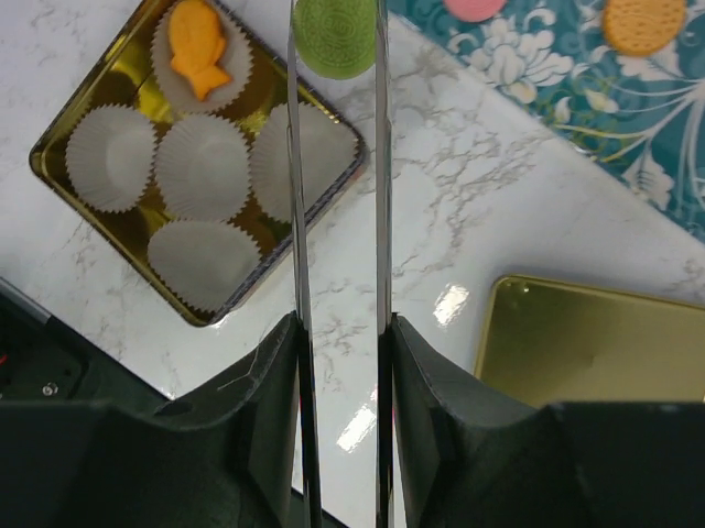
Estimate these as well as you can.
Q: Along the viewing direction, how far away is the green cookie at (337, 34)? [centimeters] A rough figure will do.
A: 20 centimeters
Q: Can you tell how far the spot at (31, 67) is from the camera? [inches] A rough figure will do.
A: 13 inches
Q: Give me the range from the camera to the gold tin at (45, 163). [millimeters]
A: 297 millimeters
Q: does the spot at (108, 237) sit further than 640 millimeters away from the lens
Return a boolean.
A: False
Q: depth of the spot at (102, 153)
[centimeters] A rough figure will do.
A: 31 centimeters
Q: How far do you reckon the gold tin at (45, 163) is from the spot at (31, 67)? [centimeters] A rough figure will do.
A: 10 centimeters
